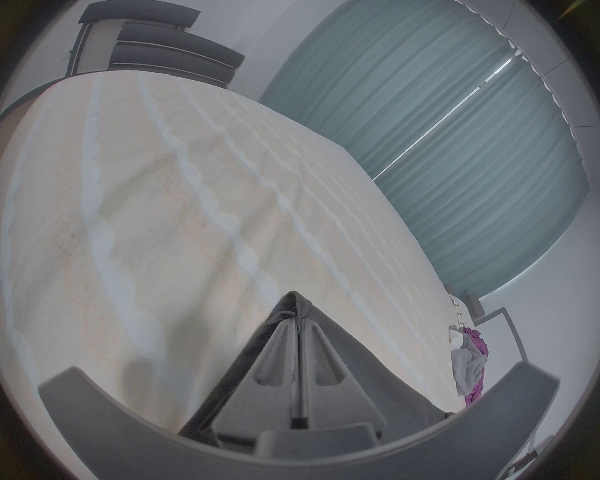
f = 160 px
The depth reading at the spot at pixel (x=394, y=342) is 16.8 centimeters.
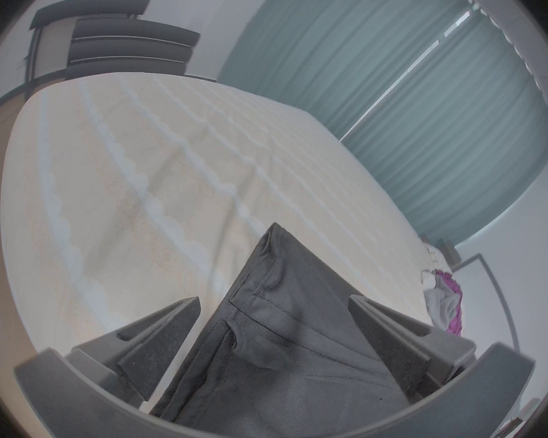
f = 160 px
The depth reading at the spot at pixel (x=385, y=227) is 48.6 centimeters.
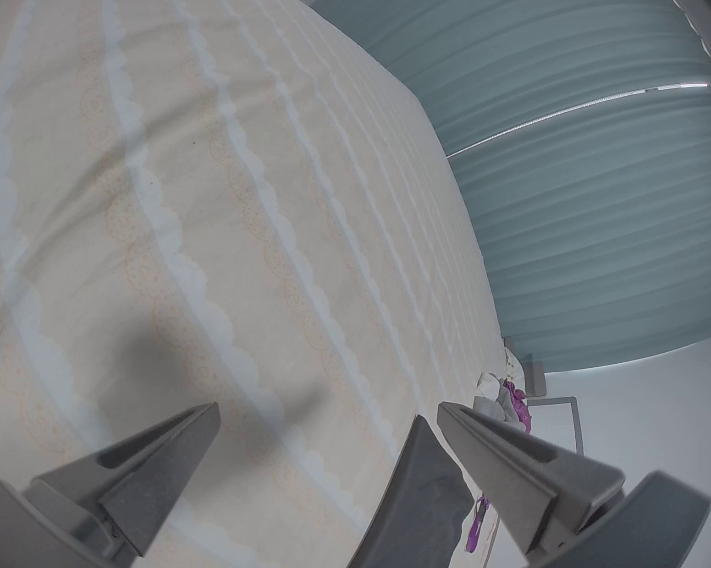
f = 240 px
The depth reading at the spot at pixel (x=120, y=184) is 8.0 centimeters.
